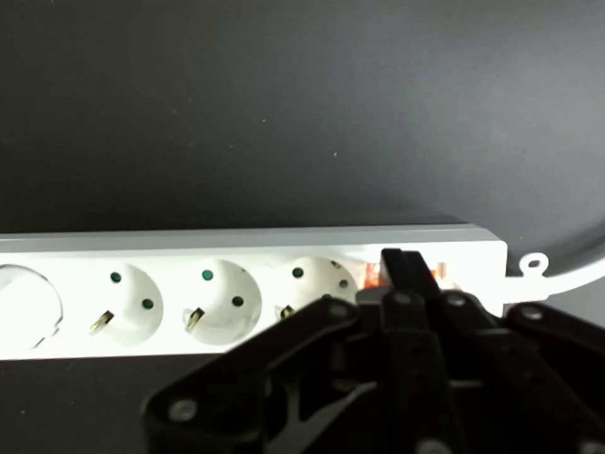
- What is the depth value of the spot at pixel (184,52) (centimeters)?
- 22.0cm
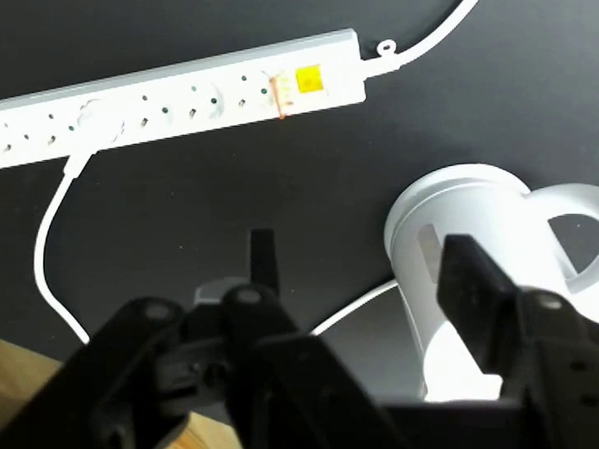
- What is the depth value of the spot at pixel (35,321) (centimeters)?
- 63.7cm
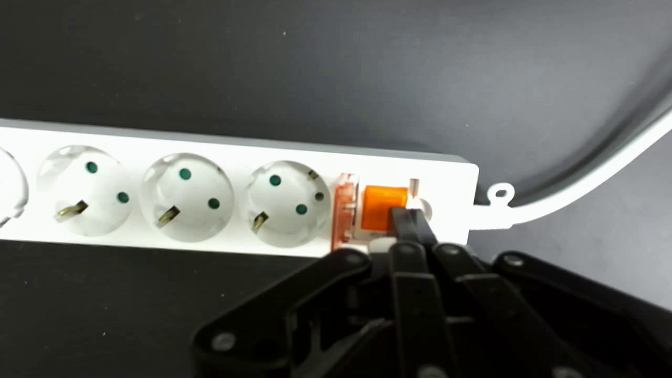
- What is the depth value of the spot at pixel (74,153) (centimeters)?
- 17.0cm
